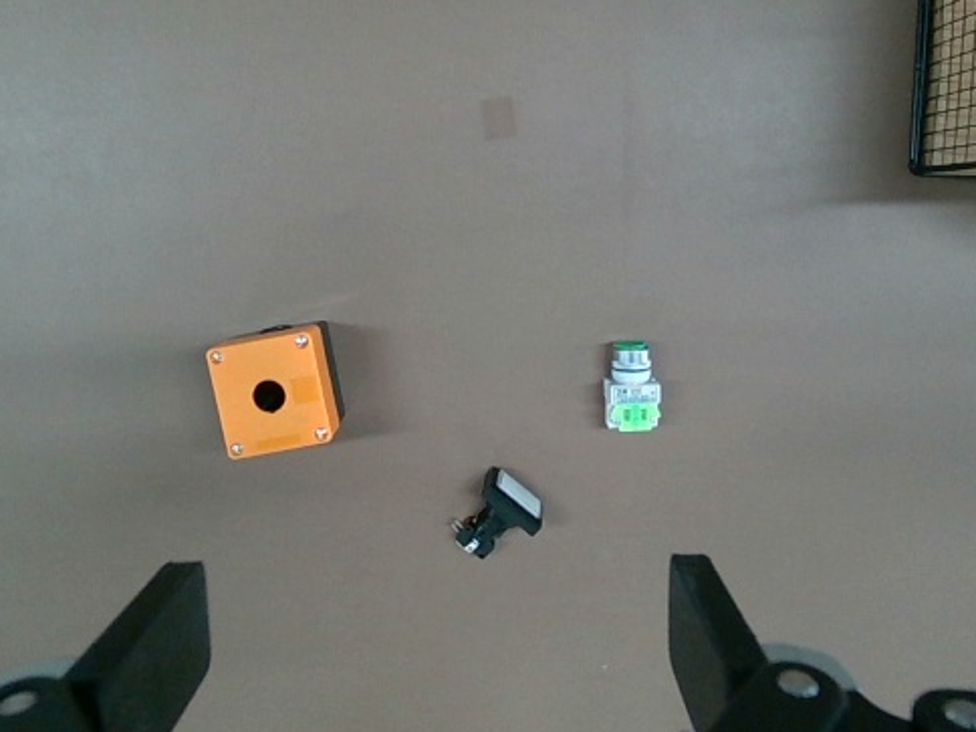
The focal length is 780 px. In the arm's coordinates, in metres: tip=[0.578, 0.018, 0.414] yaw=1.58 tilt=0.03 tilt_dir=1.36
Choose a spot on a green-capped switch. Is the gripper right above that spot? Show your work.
Green-capped switch: at (632, 386)
Going straight down, the gripper lands at: (465, 312)
Error right in the picture ~ 0.120 m
Error up in the picture ~ -0.054 m
Picture right, in the arm's axes = (cos(yaw), sin(yaw)) = (cos(1.58), sin(1.58)) = (-0.009, 1.000)
Picture up, in the arm's axes = (-sin(yaw), cos(yaw)) = (-1.000, -0.009)
Move = error right * picture right + error up * picture up = 0.120 * (-0.009, 1.000) + (-0.054) * (-1.000, -0.009) = (0.053, 0.120) m
Goal = tip + move = (0.578, 0.018) + (0.053, 0.120) = (0.631, 0.138) m
Distance to move = sqrt(0.053**2 + 0.120**2) = 0.131 m
Lined up (within 0.02 m)? 0.131 >= 0.02, so no
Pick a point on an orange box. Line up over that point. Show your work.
Orange box: at (269, 390)
Going straight down, the gripper lands at: (465, 312)
Error right in the picture ~ -0.132 m
Error up in the picture ~ -0.042 m
Picture right, in the arm's axes = (cos(yaw), sin(yaw)) = (cos(1.58), sin(1.58)) = (-0.009, 1.000)
Picture up, in the arm's axes = (-sin(yaw), cos(yaw)) = (-1.000, -0.009)
Move = error right * picture right + error up * picture up = -0.132 * (-0.009, 1.000) + (-0.042) * (-1.000, -0.009) = (0.043, -0.132) m
Goal = tip + move = (0.578, 0.018) + (0.043, -0.132) = (0.621, -0.114) m
Distance to move = sqrt(0.043**2 + (-0.132)**2) = 0.139 m
Lined up before moving (within 0.02 m)? 0.139 >= 0.02, so no
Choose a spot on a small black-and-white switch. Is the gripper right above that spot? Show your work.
Small black-and-white switch: at (503, 511)
Going straight down, the gripper lands at: (465, 312)
Error right in the picture ~ 0.024 m
Error up in the picture ~ -0.141 m
Picture right, in the arm's axes = (cos(yaw), sin(yaw)) = (cos(1.58), sin(1.58)) = (-0.009, 1.000)
Picture up, in the arm's axes = (-sin(yaw), cos(yaw)) = (-1.000, -0.009)
Move = error right * picture right + error up * picture up = 0.024 * (-0.009, 1.000) + (-0.141) * (-1.000, -0.009) = (0.141, 0.025) m
Goal = tip + move = (0.578, 0.018) + (0.141, 0.025) = (0.719, 0.043) m
Distance to move = sqrt(0.141**2 + 0.025**2) = 0.143 m
Lined up (within 0.02 m)? 0.143 >= 0.02, so no
